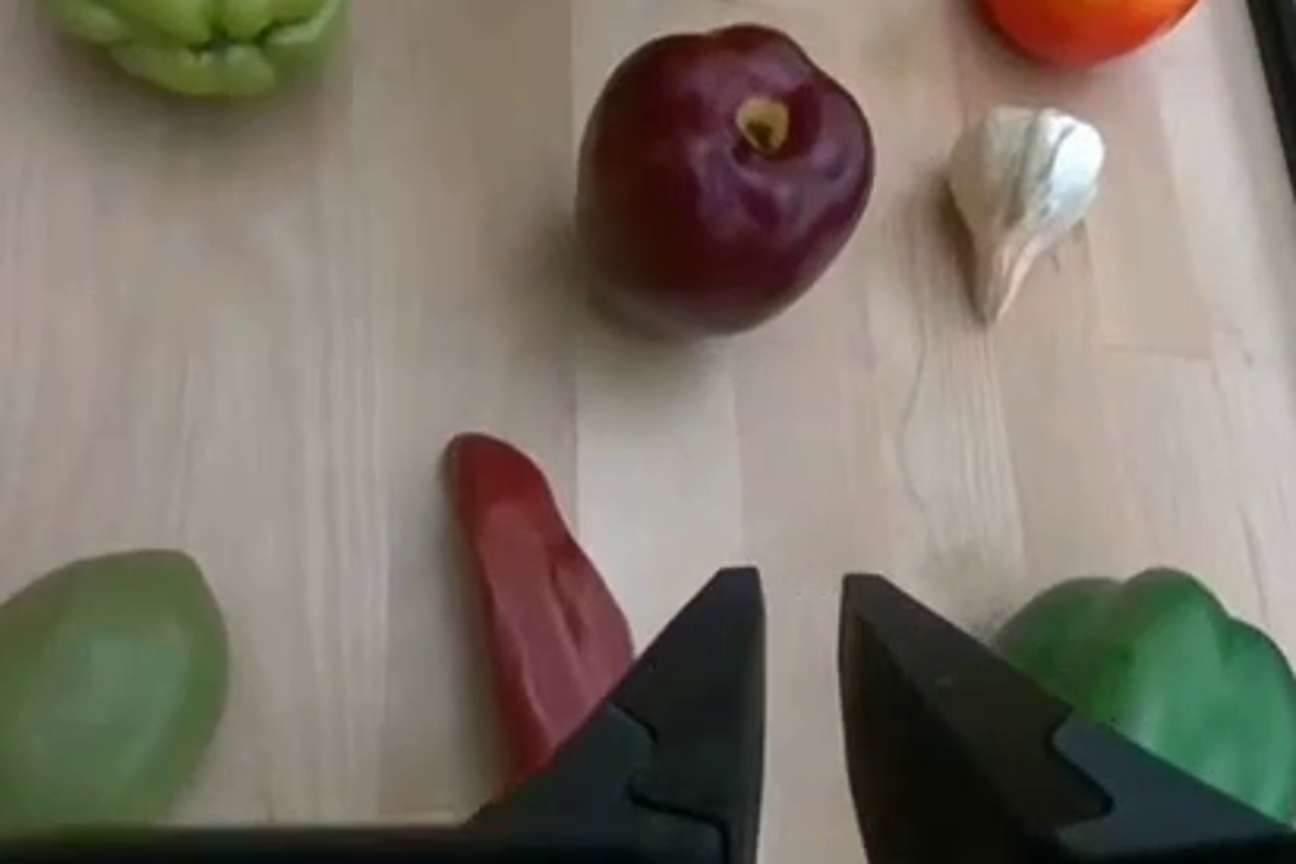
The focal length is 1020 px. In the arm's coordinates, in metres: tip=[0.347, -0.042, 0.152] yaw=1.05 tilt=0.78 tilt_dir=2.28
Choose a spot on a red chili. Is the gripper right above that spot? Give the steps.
Red chili: pixel (537, 607)
Spot straight below the gripper: (553, 733)
Gap right in the picture ≈ -0.011 m
Gap up in the picture ≈ 0.025 m
Picture right, in the arm's axes = (cos(yaw), sin(yaw)) = (cos(1.05), sin(1.05)) = (0.498, 0.867)
Picture up, in the arm's axes = (-sin(yaw), cos(yaw)) = (-0.867, 0.498)
Move = gap right * picture right + gap up * picture up = -0.011 * (0.498, 0.867) + 0.025 * (-0.867, 0.498) = (-0.027, 0.003) m
Target = tip + move = (0.347, -0.042) + (-0.027, 0.003) = (0.320, -0.039) m
Distance to move = sqrt((-0.027)^2 + 0.003^2) = 0.027 m
Lined up (within 0.02 m)? 0.027 >= 0.02, so no
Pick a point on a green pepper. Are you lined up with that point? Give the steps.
Green pepper: pixel (1158, 688)
Spot straight below the gripper: (553, 733)
Gap right in the picture ≈ 0.131 m
Gap up in the picture ≈ 0.009 m
Picture right, in the arm's axes = (cos(yaw), sin(yaw)) = (cos(1.05), sin(1.05)) = (0.498, 0.867)
Picture up, in the arm's axes = (-sin(yaw), cos(yaw)) = (-0.867, 0.498)
Move = gap right * picture right + gap up * picture up = 0.131 * (0.498, 0.867) + 0.009 * (-0.867, 0.498) = (0.057, 0.118) m
Target = tip + move = (0.347, -0.042) + (0.057, 0.118) = (0.404, 0.076) m
Distance to move = sqrt(0.057^2 + 0.118^2) = 0.131 m
Lined up (within 0.02 m)? 0.131 >= 0.02, so no
